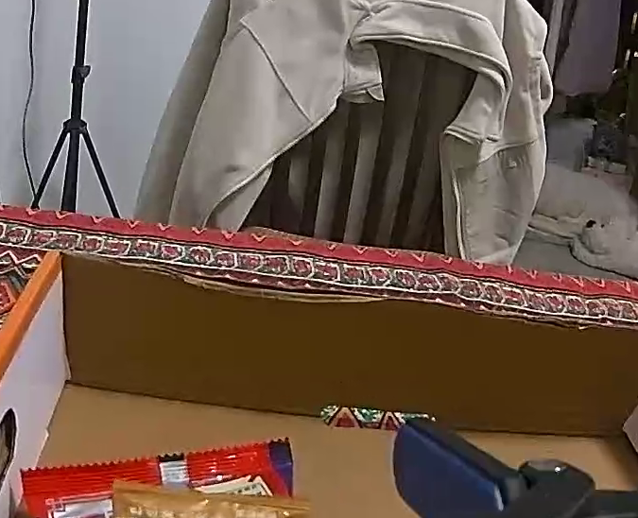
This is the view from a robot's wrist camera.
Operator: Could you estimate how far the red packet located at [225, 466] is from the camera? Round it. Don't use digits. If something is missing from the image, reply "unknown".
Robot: ten inches
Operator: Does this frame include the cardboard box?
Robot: yes
